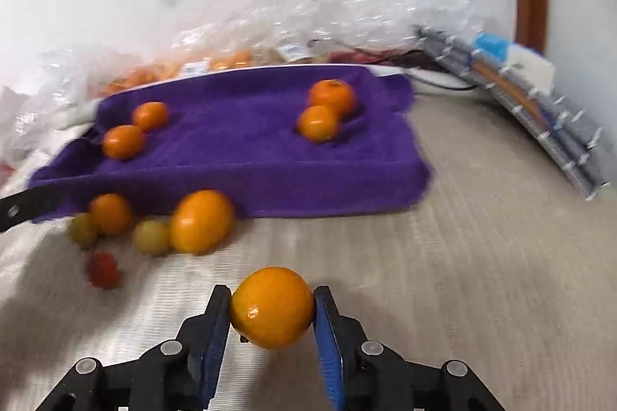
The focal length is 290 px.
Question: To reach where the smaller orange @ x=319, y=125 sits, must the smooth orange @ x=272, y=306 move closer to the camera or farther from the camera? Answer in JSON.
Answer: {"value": "farther"}

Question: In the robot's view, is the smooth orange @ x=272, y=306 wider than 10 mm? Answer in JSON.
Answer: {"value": true}

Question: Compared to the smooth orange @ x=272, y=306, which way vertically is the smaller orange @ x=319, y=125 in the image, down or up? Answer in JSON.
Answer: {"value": "up"}

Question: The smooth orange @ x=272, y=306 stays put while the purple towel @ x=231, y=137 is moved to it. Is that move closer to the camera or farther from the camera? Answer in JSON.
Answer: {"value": "closer"}

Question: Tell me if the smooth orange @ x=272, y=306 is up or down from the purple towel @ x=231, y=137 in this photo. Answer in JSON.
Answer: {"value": "down"}

